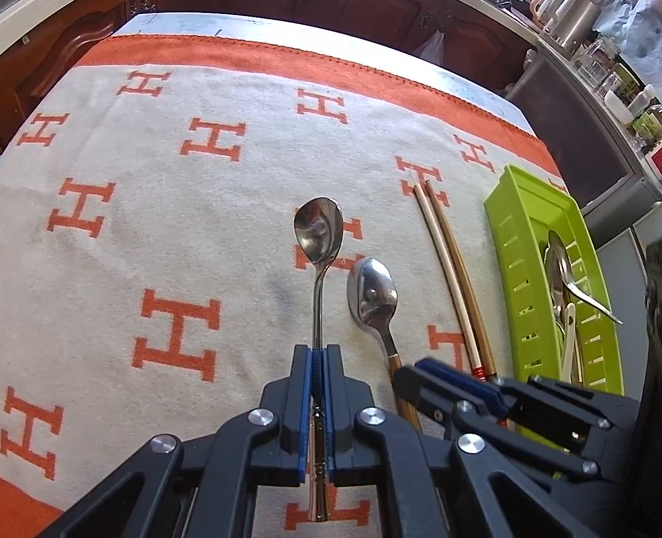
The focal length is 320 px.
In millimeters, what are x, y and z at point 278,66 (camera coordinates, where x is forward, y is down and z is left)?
(285, -213, 53)

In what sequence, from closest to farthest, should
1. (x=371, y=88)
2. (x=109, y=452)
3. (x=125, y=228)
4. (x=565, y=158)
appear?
(x=109, y=452) → (x=125, y=228) → (x=371, y=88) → (x=565, y=158)

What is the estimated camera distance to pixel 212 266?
0.176 meters

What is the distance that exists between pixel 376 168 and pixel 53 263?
24.9 centimetres

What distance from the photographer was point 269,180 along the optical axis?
0.703 feet

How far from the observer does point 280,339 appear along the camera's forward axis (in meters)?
0.170

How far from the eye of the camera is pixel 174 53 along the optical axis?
0.258 metres

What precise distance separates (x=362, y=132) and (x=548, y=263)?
0.203 metres

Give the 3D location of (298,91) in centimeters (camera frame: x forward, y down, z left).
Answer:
(27.2, -17.0, 2.9)

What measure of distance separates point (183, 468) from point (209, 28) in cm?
45.1

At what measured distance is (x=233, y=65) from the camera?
26.7cm

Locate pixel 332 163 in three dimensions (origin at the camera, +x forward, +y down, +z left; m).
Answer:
(0.239, -0.082, -0.001)

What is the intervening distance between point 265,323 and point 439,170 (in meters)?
0.211

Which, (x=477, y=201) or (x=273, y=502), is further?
(x=477, y=201)

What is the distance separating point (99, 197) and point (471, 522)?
24.6 cm

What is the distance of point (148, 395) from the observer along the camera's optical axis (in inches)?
5.33

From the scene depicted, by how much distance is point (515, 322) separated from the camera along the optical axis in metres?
0.216

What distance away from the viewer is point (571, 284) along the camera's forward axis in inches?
9.78

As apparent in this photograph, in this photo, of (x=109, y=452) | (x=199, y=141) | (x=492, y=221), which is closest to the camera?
(x=109, y=452)

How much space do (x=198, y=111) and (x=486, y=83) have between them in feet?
3.627

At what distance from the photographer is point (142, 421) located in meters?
0.128

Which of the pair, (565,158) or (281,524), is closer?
(281,524)

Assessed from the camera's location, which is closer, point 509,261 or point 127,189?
point 127,189
